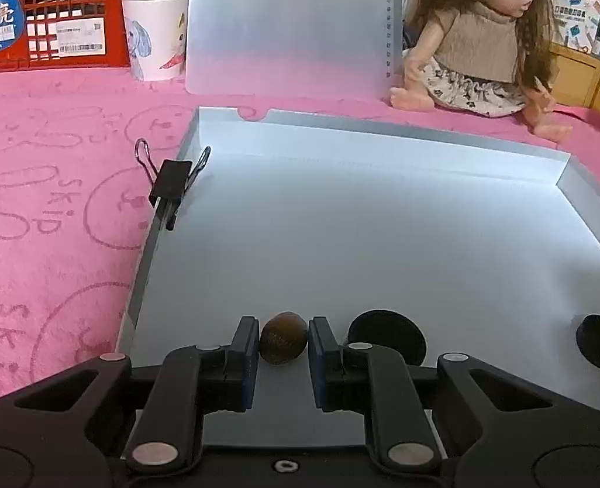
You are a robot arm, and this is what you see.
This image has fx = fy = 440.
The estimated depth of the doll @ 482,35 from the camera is forty centimetres.
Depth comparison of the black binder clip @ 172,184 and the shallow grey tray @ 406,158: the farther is the shallow grey tray.
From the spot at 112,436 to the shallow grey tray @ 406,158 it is twenty-seven centimetres.
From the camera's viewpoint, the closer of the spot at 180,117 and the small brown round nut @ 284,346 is the small brown round nut @ 284,346.
